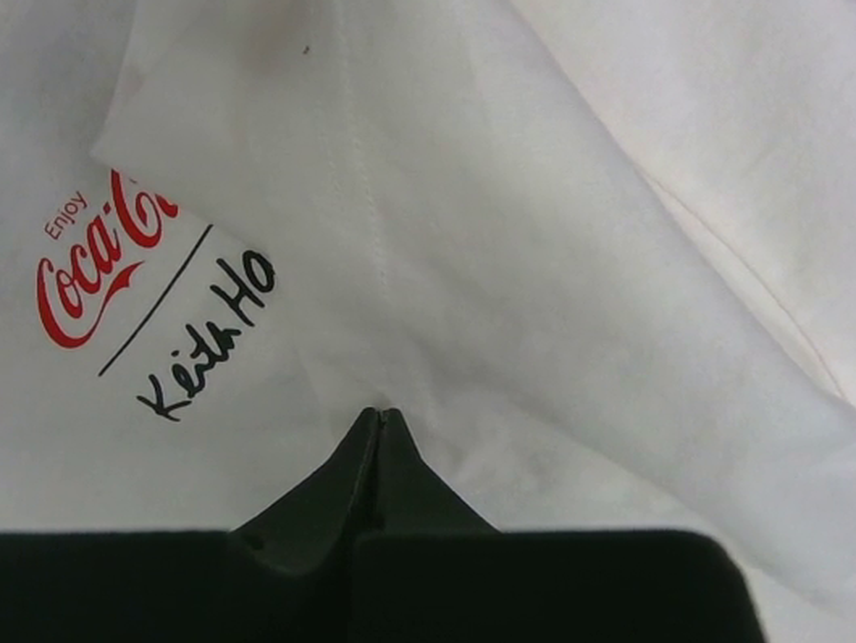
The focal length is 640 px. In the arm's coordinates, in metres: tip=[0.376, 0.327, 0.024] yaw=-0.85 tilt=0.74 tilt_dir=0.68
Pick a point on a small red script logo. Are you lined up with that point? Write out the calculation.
Small red script logo: at (91, 268)
Spot straight below the gripper: (379, 419)
Error right in the image ~ -0.066 m
Error up in the image ~ 0.037 m
Image right, in the arm's axes = (cos(yaw), sin(yaw)) = (cos(-0.85), sin(-0.85)) = (0.660, -0.751)
Image up, in the arm's axes = (-sin(yaw), cos(yaw)) = (0.751, 0.660)
Move = error right * image right + error up * image up = -0.066 * (0.660, -0.751) + 0.037 * (0.751, 0.660) = (-0.016, 0.074) m
Target = tip + move = (0.376, 0.327) + (-0.016, 0.074) = (0.360, 0.401) m
Distance to move = sqrt((-0.016)**2 + 0.074**2) = 0.076 m
Lined up (within 0.02 m)? 0.076 >= 0.02, so no
